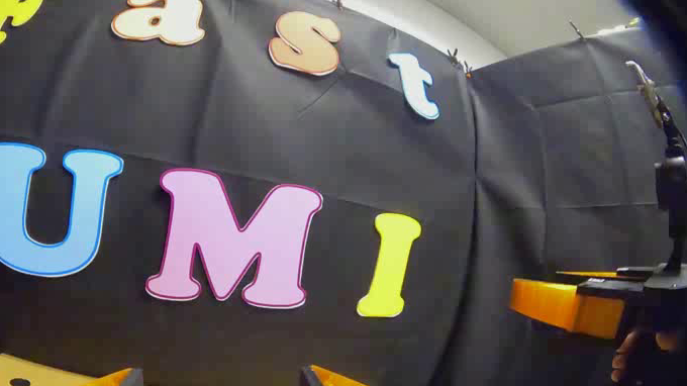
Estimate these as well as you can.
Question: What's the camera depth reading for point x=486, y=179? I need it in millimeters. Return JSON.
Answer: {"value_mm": 1105}

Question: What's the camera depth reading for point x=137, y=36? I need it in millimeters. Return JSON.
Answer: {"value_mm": 621}

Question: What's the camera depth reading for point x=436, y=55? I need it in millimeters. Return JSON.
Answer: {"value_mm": 1150}

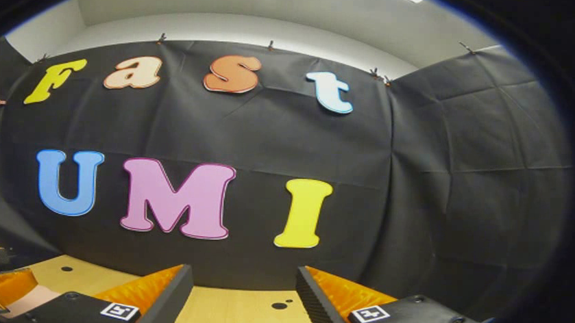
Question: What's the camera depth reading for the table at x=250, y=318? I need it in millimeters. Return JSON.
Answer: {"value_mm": 487}

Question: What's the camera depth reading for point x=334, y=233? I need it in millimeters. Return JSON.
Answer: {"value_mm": 729}

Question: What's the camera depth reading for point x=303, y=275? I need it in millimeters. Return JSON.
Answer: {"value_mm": 120}

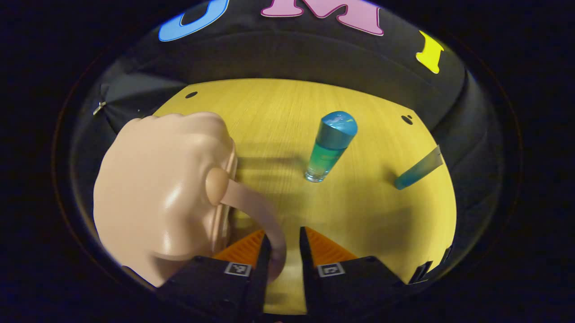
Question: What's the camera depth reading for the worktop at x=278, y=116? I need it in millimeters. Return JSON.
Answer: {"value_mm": 358}

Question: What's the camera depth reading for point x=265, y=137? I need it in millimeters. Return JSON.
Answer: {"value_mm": 318}

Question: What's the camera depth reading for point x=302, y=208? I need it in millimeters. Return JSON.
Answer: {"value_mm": 233}

